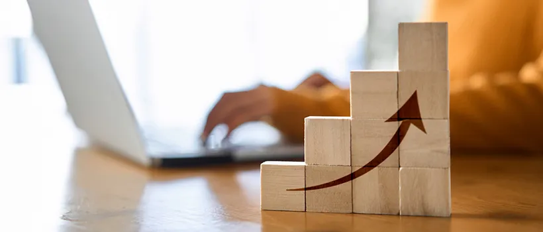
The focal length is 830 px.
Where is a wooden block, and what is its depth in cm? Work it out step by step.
Pixel: (280, 185)
Edges: (281, 161), (283, 210)
Size in the image = √((283 − 281)² + (210 − 161)²) = 49 px
True size ≈ 3.0 cm
Distance from the camera = focal length × true size ÷ size in the image = 830 × 3.0 ÷ 49 = 50.8 cm
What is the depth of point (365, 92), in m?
0.494
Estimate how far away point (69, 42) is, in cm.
69.4
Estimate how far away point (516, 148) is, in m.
0.758
